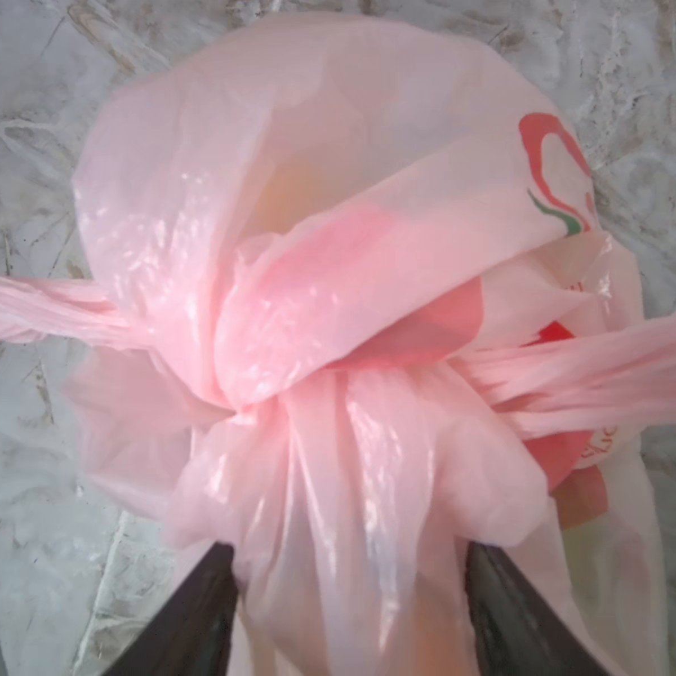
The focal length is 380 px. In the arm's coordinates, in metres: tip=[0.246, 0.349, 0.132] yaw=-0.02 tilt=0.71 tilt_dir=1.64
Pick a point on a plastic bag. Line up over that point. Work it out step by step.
Plastic bag: pixel (270, 378)
Where the gripper would land: (349, 550)
Offset right in the picture ≈ -0.015 m
Offset up in the picture ≈ 0.037 m
Picture right, in the arm's axes = (cos(yaw), sin(yaw)) = (cos(-0.02), sin(-0.02)) = (1.000, -0.020)
Picture up, in the arm's axes = (-sin(yaw), cos(yaw)) = (0.020, 1.000)
Move = offset right * picture right + offset up * picture up = -0.015 * (1.000, -0.020) + 0.037 * (0.020, 1.000) = (-0.014, 0.037) m
New position = tip + move = (0.246, 0.349) + (-0.014, 0.037) = (0.232, 0.386) m
Distance to move = sqrt((-0.014)^2 + 0.037^2) = 0.040 m
Lined up already (within 0.02 m)? 0.040 >= 0.02, so no
